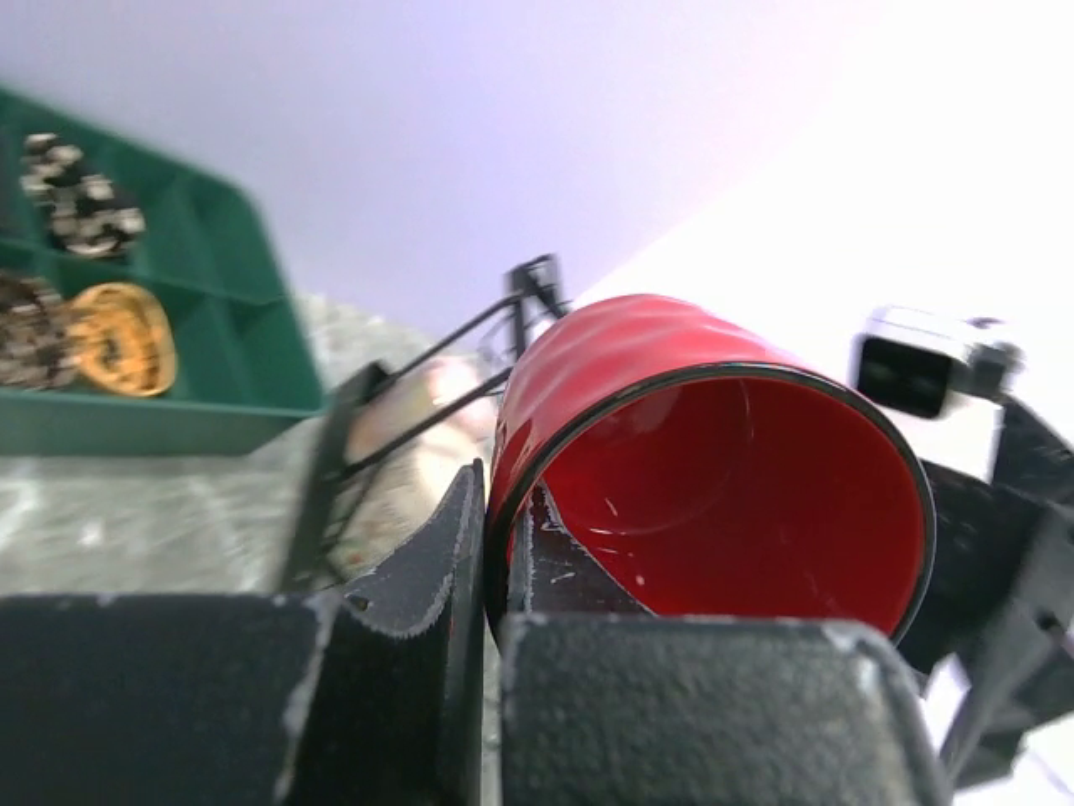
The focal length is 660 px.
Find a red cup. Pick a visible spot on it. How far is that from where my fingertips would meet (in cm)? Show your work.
Where the fingertips would meet: pixel (508, 485), depth ≈ 14.9 cm
Red cup: pixel (732, 482), depth ≈ 18.3 cm
Forward = object depth - fingertip depth = 18.3 - 14.9 = 3.4 cm
Right of the fingertips ≈ 6.1 cm
Down from the fingertips ≈ 0.3 cm
Total distance = sqrt(forward^2 + right^2 + down^2) = sqrt(3.4^2 + 6.1^2 + 0.3^2) = 7.0 cm
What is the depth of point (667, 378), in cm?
10.8
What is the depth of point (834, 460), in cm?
15.0
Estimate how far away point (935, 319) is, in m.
0.27
